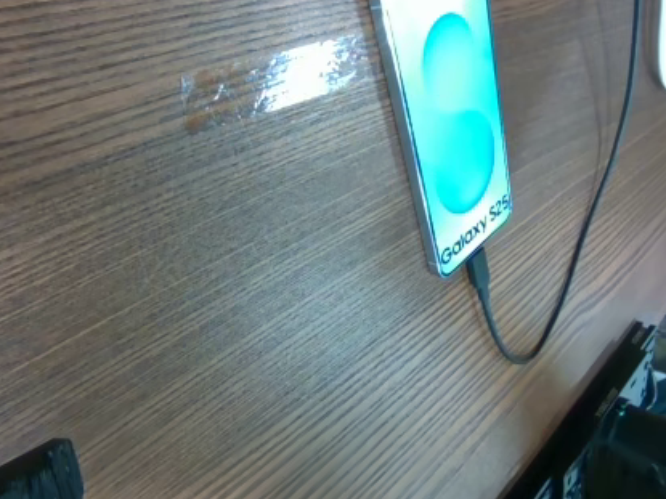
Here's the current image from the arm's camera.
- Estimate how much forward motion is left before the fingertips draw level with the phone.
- roughly 17.6 centimetres
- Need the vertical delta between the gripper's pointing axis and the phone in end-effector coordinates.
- up: 7.0 centimetres
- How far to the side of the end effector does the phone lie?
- right: 4.2 centimetres
